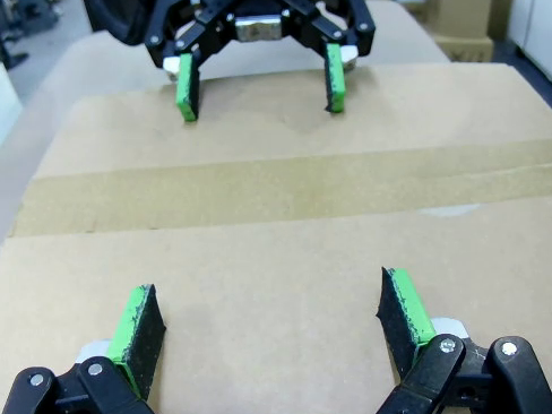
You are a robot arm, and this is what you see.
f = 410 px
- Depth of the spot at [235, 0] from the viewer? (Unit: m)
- Roughly 0.253 meters from the viewpoint.
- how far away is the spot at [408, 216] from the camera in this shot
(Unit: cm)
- It's about 17.5 centimeters away.
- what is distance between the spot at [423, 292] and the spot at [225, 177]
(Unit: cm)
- About 10.7 centimeters apart.
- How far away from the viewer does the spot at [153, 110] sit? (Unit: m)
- 0.256 meters.
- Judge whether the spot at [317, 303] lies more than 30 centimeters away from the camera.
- no
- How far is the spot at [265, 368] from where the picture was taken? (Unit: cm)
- I'd say 13.2 centimeters.
